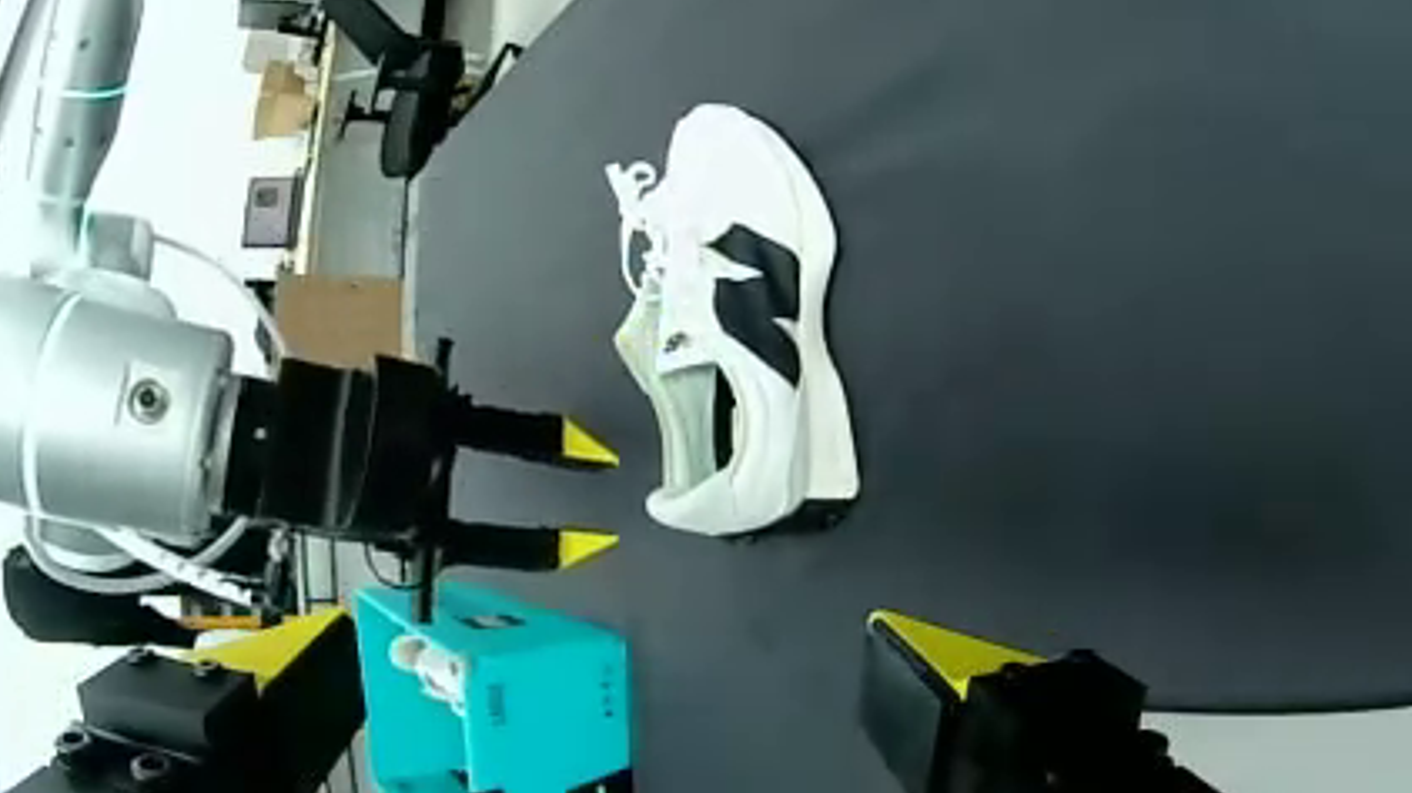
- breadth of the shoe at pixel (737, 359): 13 cm
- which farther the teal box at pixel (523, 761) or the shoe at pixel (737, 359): The teal box
